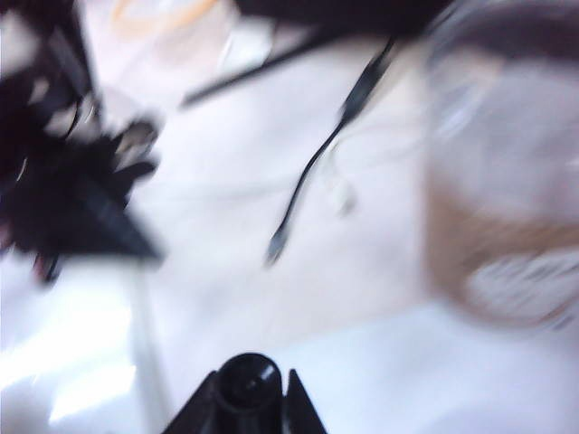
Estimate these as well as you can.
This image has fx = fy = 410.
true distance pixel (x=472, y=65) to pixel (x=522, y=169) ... 0.056 metres.
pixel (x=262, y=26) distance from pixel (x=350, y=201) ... 0.328 metres.
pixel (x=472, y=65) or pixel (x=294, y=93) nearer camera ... Pixel (x=472, y=65).
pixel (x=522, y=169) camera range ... 0.148 metres.
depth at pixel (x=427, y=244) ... 0.247 metres.
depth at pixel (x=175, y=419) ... 0.079 metres.
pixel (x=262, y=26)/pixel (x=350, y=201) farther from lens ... Pixel (x=262, y=26).
